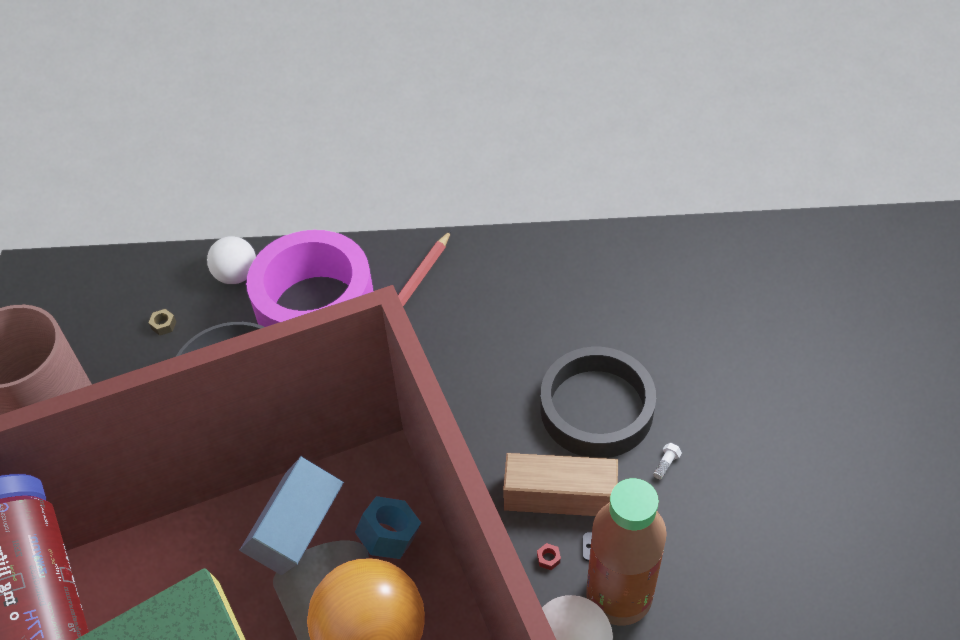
Let me know the depth of pixel <450, 456>. Roughly is fine. Tell me briefly. 701 mm.
Along the viewing direction, how far away is the nut at <392, 518>? Roughly is fine. Tell me briefly. 824 mm.
Camera-to-block at <558, 484> range? Roughly is fine. Tell me briefly. Looks like 837 mm.
Depth of the bolt at <667, 459> from the viewer? Roughly is fine. Tell me briefly. Close to 876 mm.
Do you think pixel <254, 472> or pixel <52, 585> is closer to the camera? Tell me briefly. Looks like pixel <52, 585>.
How far from pixel <215, 228> is the nut at <392, 518>? Roughly is fine. Answer in a sentence. It's about 1366 mm.
Quick one: depth of pixel <273, 484>? Roughly is fine. Answer in a sentence. The camera is 883 mm from pixel <273, 484>.
I'd like the distance from the camera to pixel <215, 228>. Roughly is fine. Tell me briefly. 2081 mm or so.
